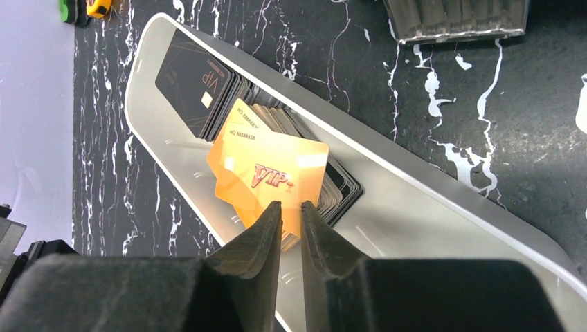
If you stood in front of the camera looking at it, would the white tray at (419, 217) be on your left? yes
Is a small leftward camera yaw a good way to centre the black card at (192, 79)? yes
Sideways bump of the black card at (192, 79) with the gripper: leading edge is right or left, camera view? left
